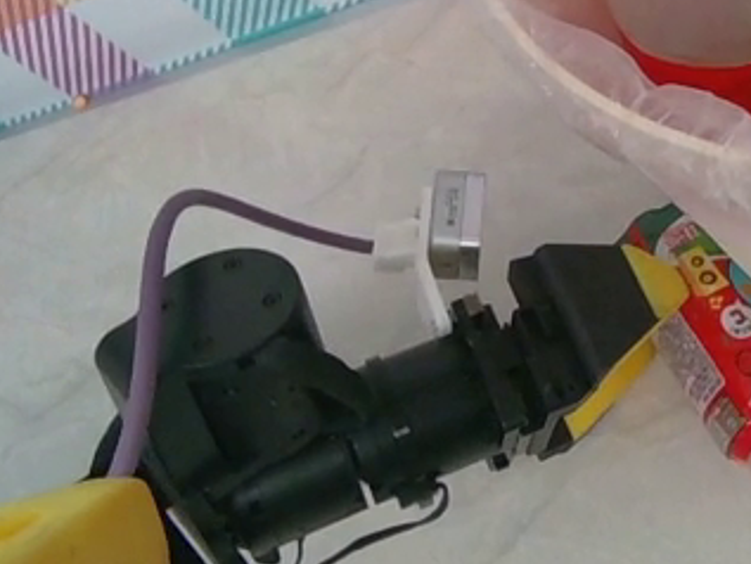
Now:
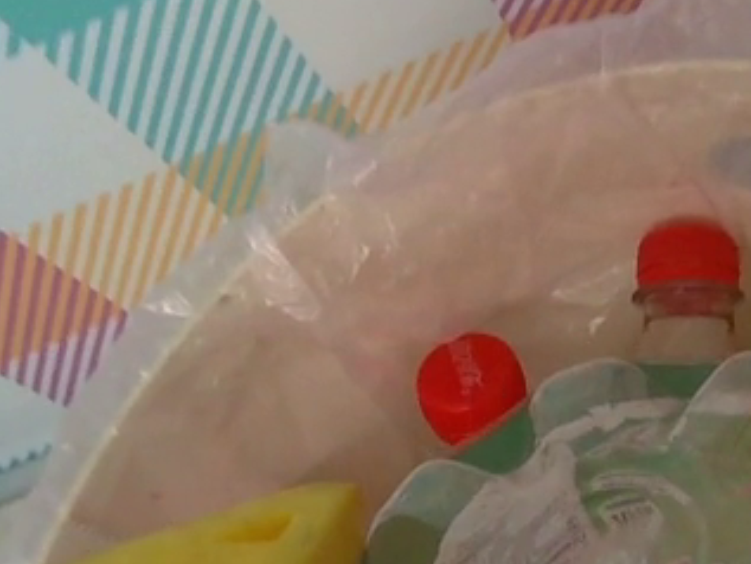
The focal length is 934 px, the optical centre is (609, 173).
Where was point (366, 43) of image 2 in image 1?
out of view
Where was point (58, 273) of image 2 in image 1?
out of view
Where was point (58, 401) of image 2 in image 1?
out of view
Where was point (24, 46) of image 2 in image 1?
out of view
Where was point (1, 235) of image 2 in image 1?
out of view
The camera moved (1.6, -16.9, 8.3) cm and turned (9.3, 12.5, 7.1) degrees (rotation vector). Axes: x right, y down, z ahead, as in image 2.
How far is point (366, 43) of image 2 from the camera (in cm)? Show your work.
Same point in image 1: out of view, so can't triangulate
Depth by eye ≈ 42.3 cm
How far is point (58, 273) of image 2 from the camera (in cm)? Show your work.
Same point in image 1: out of view, so can't triangulate
Depth by eye ≈ 47.7 cm
